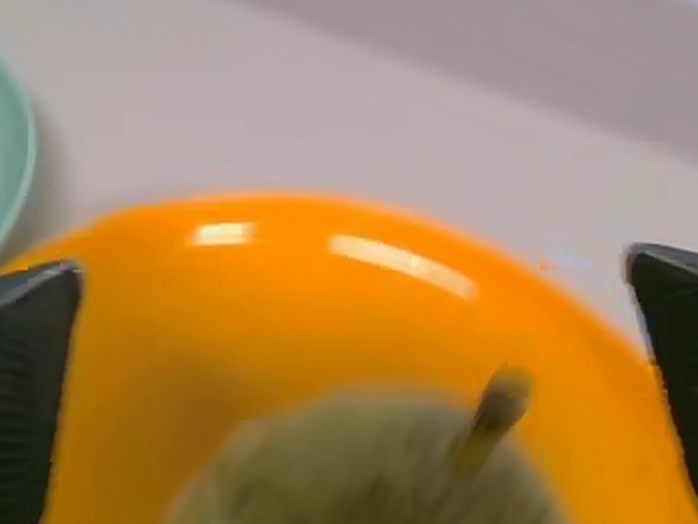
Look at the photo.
Is the spot at pixel 65,315 more remote from the camera than the spot at pixel 393,299?
Answer: No
Which of the two, the spot at pixel 27,249 or the spot at pixel 407,65, is further from the camera? Use a full sentence.
Answer: Of the spot at pixel 27,249 and the spot at pixel 407,65, the one with the larger depth is the spot at pixel 407,65.
How far back from the lens is the spot at pixel 363,295, in centimeters? Use a full sentence.
Answer: In this image, the depth of the spot at pixel 363,295 is roughly 23.1 centimeters.
